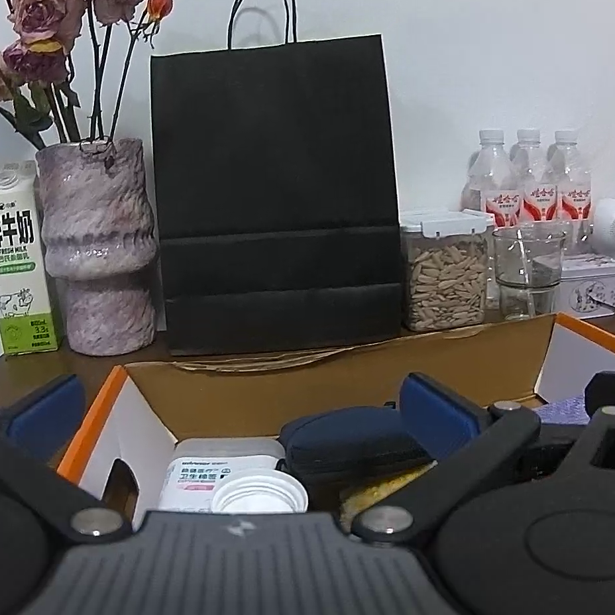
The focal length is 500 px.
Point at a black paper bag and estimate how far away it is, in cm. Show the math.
Location: (278, 202)
Edge pixels: (155, 180), (393, 162)
Apparent size = sqrt((393 - 155)^2 + (180 - 162)^2) = 239 px
Real size: about 25.4 cm
Distance from the camera = focal length * real size / apparent size = 500 * 25.4 / 239 = 53.1 cm
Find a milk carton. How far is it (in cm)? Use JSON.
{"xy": [19, 262], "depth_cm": 55.8}
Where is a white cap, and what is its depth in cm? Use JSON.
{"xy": [258, 498], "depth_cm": 19.6}
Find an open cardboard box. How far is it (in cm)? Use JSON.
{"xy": [334, 384], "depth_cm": 33.2}
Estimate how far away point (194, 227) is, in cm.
52.9
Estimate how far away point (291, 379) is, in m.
0.331
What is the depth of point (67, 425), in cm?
12.9
